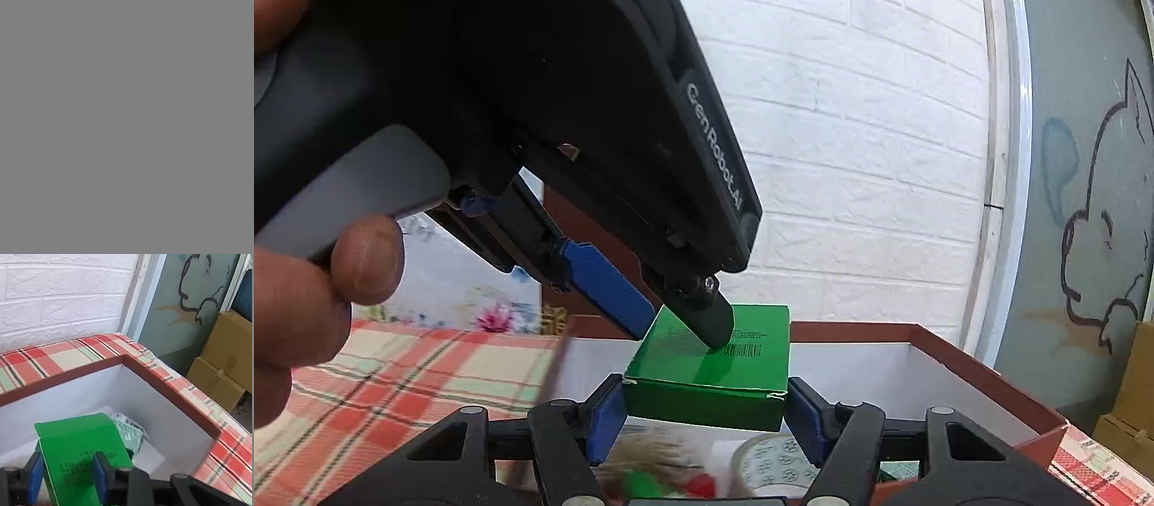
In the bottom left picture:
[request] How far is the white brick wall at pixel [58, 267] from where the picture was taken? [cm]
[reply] about 47 centimetres
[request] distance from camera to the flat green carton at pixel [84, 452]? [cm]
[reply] about 14 centimetres
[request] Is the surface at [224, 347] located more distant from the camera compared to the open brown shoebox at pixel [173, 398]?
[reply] yes
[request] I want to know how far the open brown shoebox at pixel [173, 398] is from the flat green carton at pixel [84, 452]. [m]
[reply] about 0.21 metres
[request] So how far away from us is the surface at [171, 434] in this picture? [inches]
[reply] about 13 inches
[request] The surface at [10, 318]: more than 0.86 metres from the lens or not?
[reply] no
